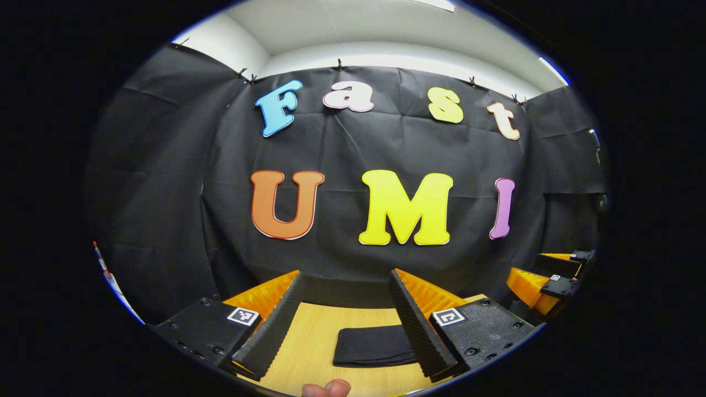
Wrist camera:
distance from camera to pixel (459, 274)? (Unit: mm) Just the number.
559
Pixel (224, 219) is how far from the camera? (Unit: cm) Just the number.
60.4
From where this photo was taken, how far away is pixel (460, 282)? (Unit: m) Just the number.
0.557
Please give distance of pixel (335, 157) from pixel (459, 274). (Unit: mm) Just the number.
724
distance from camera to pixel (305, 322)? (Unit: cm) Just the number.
46.7
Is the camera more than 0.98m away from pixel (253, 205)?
no
